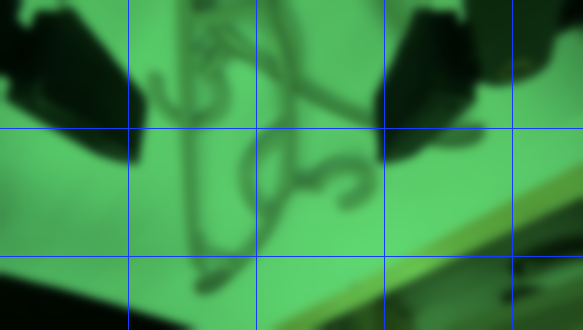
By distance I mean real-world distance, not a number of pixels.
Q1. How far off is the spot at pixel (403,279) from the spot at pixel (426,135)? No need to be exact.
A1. Roughly 468 mm.

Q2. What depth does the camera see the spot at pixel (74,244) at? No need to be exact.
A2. Roughly 359 mm.

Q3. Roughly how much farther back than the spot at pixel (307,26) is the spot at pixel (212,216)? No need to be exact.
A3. Roughly 123 mm.

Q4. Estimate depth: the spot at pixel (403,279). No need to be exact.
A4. Roughly 478 mm.

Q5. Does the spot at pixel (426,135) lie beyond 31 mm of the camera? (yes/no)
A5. Yes.

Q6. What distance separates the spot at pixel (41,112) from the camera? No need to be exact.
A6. Roughly 65 mm.

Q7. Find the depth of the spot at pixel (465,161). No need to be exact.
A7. Roughly 304 mm.

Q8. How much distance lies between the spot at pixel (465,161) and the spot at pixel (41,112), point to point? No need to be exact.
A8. Roughly 334 mm.

